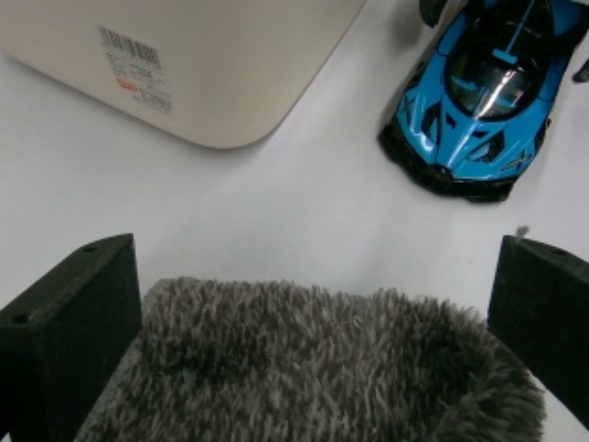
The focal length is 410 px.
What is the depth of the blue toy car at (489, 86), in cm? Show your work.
True size ≈ 6.3 cm
Endpoints: (429, 54), (547, 116)
Apparent size = √((547 - 429)² + (116 - 54)²) = 133 px
Depth = focal length · true size / apparent size = 410 · 6.3 / 133 = 19.4 cm
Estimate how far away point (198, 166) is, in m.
0.197
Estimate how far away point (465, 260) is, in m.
0.182
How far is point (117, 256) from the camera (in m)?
0.086
